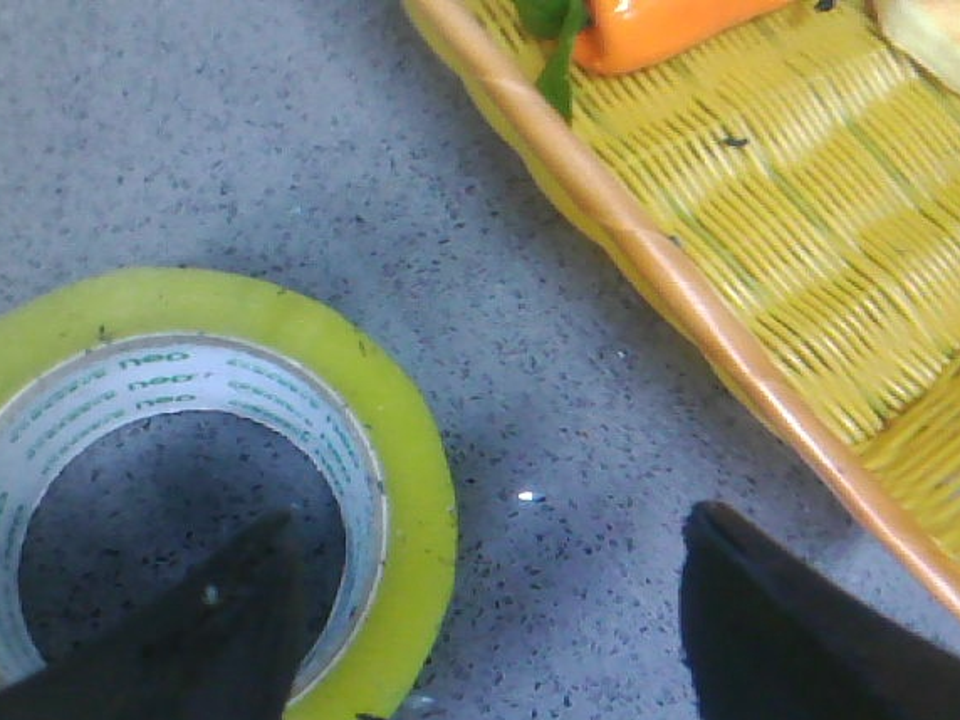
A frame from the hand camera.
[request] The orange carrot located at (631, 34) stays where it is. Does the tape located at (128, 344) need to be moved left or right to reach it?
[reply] Right
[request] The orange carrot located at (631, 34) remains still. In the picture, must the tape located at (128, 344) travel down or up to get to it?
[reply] Up
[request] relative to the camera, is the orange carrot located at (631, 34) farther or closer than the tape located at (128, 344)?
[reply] Farther
